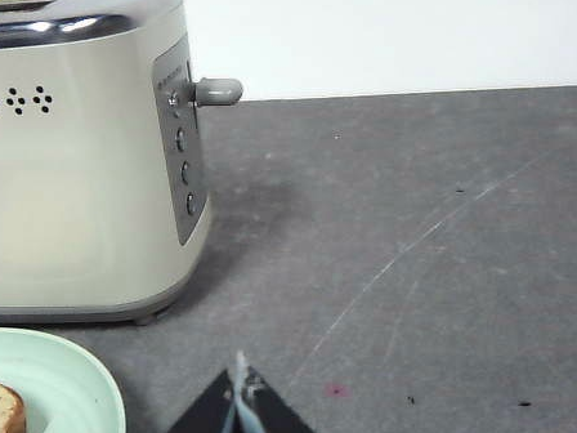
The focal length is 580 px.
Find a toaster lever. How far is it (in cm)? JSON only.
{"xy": [217, 89], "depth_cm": 36.0}
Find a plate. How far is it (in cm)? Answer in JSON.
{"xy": [81, 409], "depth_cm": 29.6}
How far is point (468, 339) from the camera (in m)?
0.327
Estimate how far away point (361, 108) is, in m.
0.692
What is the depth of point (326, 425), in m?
0.283
